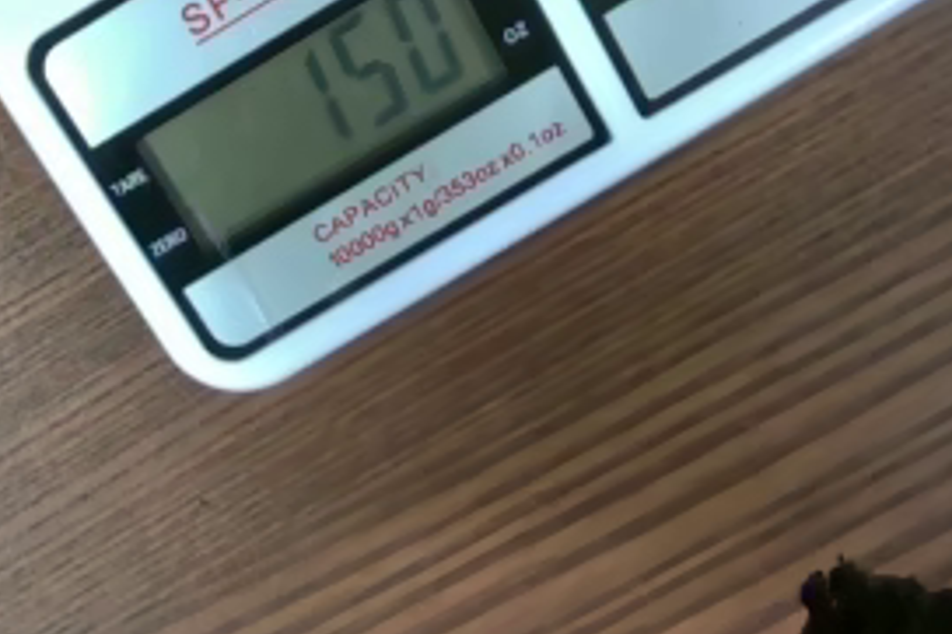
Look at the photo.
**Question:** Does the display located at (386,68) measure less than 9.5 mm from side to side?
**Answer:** No.

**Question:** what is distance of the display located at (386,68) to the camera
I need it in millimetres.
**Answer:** 164 mm.

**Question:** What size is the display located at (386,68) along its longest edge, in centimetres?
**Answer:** 5.1 cm.

